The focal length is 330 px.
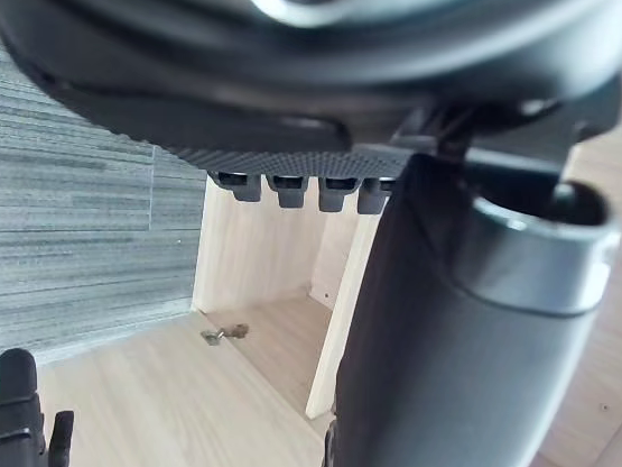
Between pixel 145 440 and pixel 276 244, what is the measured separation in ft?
1.660

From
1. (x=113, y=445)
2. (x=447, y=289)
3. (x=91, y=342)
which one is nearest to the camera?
(x=447, y=289)

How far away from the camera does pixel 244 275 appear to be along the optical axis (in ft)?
2.821

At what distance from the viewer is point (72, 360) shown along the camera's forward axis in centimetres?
65.7

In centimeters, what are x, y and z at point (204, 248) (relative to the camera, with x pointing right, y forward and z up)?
(-25.5, 80.8, -3.6)

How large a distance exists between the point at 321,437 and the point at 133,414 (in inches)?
12.39

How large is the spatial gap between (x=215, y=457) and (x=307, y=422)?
15.2cm

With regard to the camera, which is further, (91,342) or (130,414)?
(91,342)

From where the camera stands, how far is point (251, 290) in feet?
2.902

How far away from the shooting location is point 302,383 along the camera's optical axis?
63.5cm

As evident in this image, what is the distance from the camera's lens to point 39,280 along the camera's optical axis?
0.633m

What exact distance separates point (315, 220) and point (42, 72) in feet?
2.969

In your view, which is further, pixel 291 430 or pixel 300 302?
pixel 300 302

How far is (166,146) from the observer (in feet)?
0.219

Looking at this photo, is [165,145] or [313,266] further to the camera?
[313,266]

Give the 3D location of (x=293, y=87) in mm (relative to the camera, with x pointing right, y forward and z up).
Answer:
(-2, 45, 19)

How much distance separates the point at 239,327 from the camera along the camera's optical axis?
0.776 metres

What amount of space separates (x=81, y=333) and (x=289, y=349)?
0.445 m

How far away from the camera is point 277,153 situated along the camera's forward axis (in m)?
0.069

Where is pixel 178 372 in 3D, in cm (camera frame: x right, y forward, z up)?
(-25.7, 64.5, -26.9)

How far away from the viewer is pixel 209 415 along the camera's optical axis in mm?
558

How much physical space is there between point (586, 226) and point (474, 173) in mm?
15

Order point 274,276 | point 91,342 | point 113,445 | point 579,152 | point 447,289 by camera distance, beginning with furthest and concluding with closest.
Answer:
point 274,276, point 91,342, point 579,152, point 113,445, point 447,289
